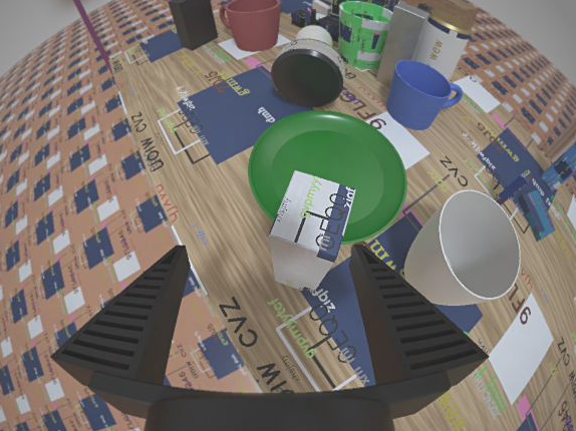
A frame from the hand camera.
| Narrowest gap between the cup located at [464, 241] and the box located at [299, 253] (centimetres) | 6.5 |
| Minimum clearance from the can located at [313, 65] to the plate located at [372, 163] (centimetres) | 1.1 |
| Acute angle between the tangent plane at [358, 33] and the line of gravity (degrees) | 5 |
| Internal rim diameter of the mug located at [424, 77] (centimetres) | 7.3 |
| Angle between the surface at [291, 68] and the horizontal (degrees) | 90 |
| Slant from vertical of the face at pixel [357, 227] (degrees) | 68 |
